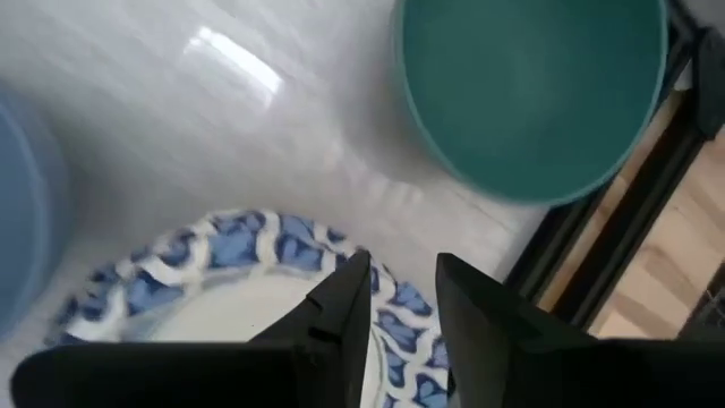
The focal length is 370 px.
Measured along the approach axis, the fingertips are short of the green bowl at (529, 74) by 14.4 centimeters.
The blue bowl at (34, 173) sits 12.3 centimeters from the gripper's fingertips.
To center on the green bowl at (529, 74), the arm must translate right.
